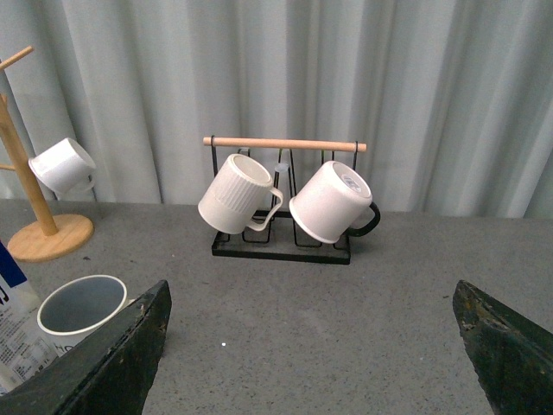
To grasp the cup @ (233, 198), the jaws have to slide left.
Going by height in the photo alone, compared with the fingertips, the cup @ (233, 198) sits higher.
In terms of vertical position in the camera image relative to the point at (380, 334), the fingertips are further up.
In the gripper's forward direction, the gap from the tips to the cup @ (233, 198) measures 35.8 cm.
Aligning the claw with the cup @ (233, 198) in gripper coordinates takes 7.1 cm left and 15.9 cm down.
